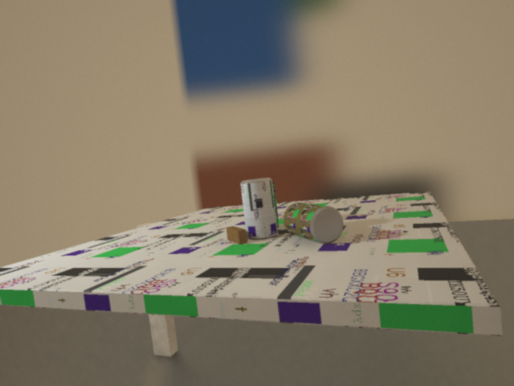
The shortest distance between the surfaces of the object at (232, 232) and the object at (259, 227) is 1.5 centimeters.
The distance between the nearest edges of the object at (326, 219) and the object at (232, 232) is 7.7 centimeters.
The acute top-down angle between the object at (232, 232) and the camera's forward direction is 24°.
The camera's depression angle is 4°.
